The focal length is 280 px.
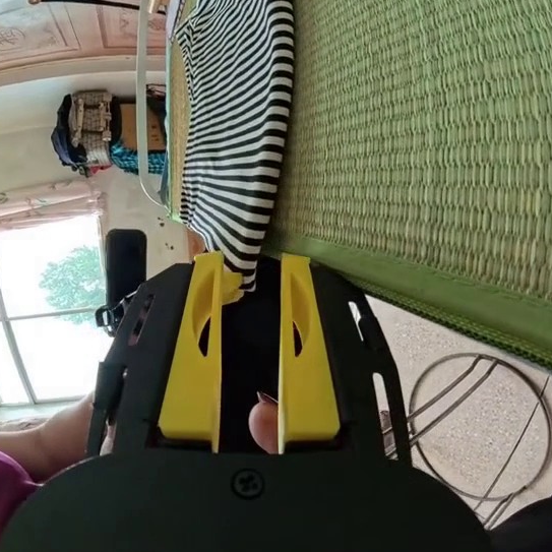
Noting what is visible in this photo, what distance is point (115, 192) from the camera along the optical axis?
105.65 inches

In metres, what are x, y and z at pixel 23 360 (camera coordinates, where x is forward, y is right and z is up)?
(2.837, -3.410, -1.217)

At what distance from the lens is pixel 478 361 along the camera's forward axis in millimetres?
578

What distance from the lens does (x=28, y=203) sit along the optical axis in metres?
2.216

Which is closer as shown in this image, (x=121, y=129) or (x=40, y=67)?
(x=40, y=67)

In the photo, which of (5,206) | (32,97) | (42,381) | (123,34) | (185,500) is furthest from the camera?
(42,381)

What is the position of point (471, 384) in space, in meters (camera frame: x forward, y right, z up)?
(0.595, 0.492, -0.273)

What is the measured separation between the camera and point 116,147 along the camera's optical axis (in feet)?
6.578

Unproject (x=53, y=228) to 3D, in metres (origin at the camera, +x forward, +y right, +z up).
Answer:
(2.585, -2.526, 0.524)

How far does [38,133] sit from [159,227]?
1.761 meters

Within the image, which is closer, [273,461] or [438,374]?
[273,461]

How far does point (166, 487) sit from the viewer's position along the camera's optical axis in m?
0.043

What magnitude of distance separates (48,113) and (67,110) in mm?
635

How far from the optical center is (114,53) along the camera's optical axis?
140.4 cm

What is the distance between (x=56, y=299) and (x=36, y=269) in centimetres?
44.8

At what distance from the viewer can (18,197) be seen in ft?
7.071

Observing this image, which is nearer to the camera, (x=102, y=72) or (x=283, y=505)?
(x=283, y=505)

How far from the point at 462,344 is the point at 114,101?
2715 millimetres

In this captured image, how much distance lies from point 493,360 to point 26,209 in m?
3.693

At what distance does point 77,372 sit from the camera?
322.0 cm

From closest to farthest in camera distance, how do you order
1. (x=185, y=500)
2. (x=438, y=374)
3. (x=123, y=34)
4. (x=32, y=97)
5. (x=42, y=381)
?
(x=185, y=500) → (x=438, y=374) → (x=123, y=34) → (x=32, y=97) → (x=42, y=381)

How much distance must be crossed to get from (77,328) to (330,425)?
3.989m

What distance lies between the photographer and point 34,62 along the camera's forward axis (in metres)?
1.149
